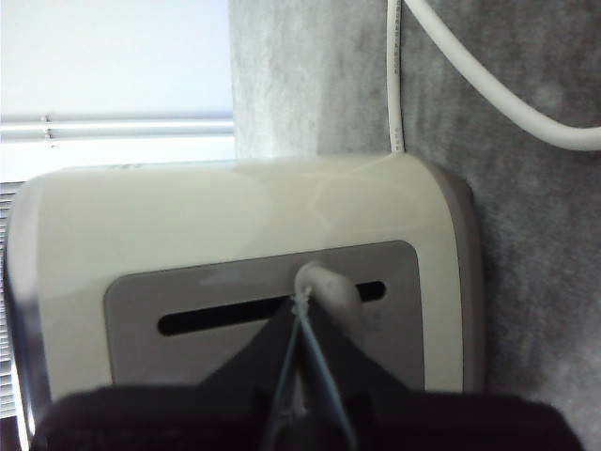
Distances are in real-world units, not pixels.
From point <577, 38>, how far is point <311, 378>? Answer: The straight-line distance between point <577, 38> and point <311, 378> is 13.8cm.
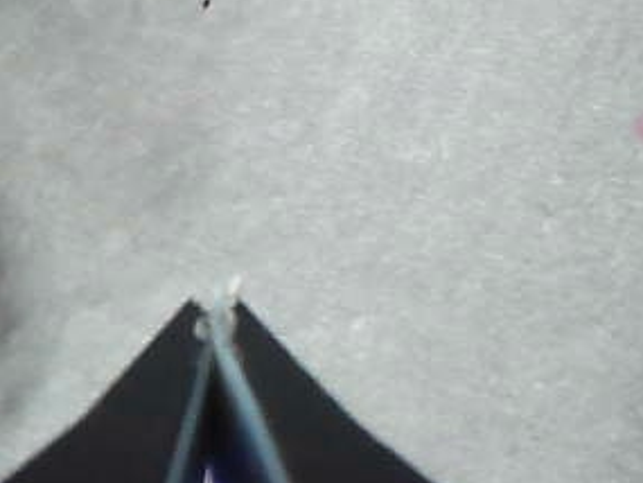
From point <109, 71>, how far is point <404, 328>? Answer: The straight-line distance between point <109, 71> and point <404, 328> is 14.9cm.
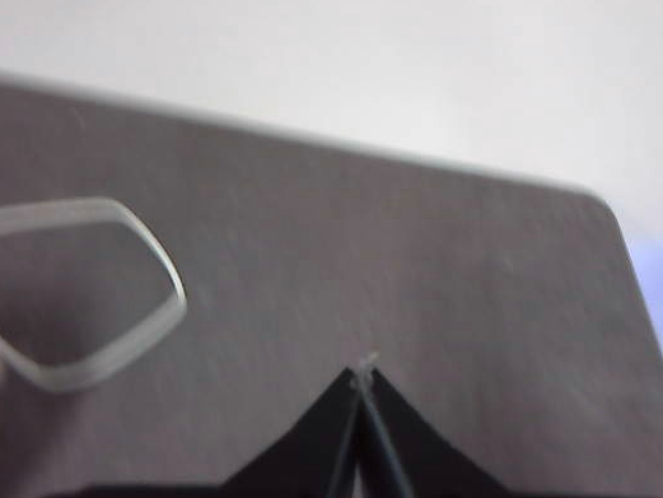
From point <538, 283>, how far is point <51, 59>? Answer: The straight-line distance between point <538, 283> and point <51, 59> is 67.1cm.
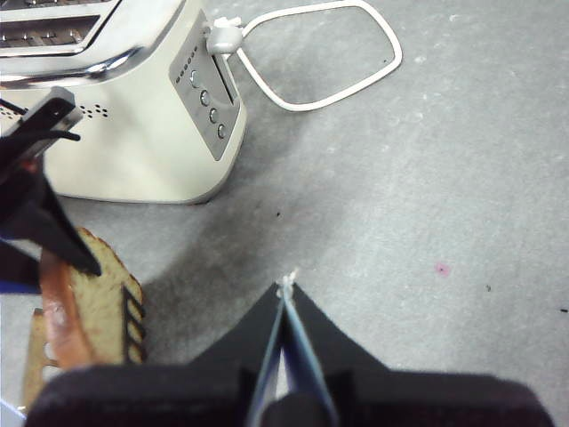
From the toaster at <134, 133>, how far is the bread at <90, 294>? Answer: The straight-line distance between the toaster at <134, 133> and the bread at <90, 294> is 13.1cm.
